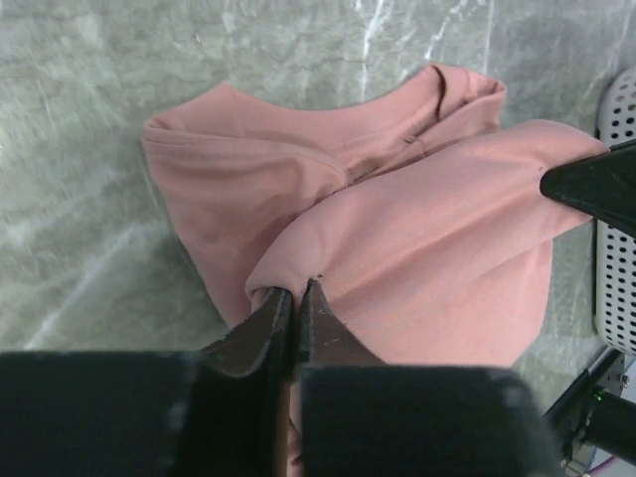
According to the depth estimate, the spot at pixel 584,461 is four hundred seventy-nine millimetres from the camera.
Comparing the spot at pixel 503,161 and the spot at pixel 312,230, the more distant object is the spot at pixel 503,161.
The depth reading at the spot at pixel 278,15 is one hundred seventy-five millimetres.
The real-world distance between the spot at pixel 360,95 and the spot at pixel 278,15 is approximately fifty-eight millimetres.
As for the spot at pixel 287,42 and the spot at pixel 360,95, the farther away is the spot at pixel 360,95.
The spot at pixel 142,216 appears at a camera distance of one hundred fifty-four millimetres.
